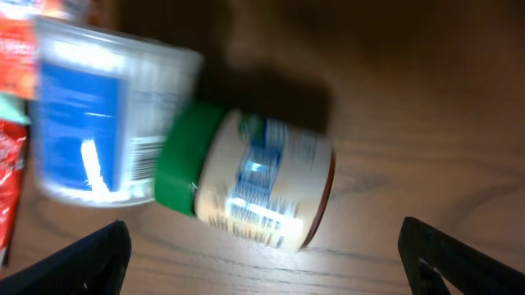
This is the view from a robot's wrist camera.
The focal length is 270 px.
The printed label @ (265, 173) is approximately 0.055 m in width.
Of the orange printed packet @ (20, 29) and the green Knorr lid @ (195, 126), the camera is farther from the orange printed packet.
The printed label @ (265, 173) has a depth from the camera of 0.119 m.
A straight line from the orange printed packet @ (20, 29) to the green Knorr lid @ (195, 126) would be 0.132 m long.
